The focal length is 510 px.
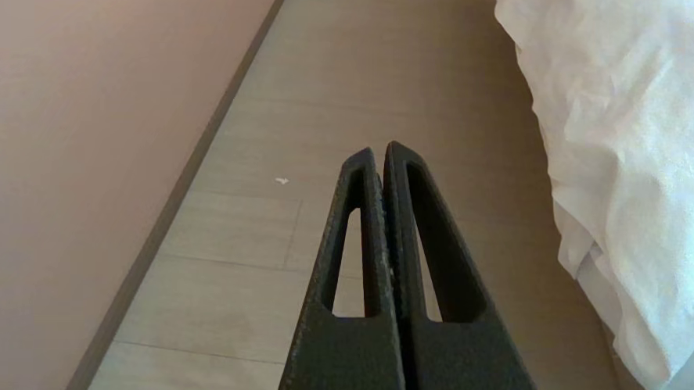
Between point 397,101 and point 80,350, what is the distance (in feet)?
3.29

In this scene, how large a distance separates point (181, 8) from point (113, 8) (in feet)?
0.88

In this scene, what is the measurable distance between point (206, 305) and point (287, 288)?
0.500ft

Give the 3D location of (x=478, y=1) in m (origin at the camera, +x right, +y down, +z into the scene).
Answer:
(0.514, -0.759, 1.985)

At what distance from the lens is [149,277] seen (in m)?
0.97

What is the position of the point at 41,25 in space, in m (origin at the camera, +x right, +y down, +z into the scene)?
(-0.380, -0.211, 0.618)

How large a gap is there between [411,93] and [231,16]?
54.8 cm

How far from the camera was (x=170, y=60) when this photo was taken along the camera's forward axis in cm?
100.3

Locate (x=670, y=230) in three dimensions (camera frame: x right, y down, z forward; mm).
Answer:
(254, 28, 403)

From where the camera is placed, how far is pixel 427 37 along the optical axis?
174.0 centimetres

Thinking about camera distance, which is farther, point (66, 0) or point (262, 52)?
point (262, 52)

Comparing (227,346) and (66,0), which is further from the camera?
(227,346)

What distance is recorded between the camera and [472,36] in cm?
176.1

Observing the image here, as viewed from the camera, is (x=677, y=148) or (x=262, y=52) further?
(x=262, y=52)

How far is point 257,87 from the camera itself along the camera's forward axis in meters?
1.47

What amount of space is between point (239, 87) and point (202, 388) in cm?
89.7

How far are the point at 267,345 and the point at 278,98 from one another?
767 mm

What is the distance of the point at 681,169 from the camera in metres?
0.41

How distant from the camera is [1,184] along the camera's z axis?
58.1cm

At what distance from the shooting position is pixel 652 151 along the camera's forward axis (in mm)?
423

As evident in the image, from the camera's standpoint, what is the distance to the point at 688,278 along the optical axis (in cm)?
39.5

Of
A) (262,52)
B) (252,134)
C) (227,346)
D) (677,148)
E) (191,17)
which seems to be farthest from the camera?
(262,52)

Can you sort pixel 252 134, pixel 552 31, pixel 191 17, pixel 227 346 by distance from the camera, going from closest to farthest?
pixel 552 31 < pixel 227 346 < pixel 191 17 < pixel 252 134
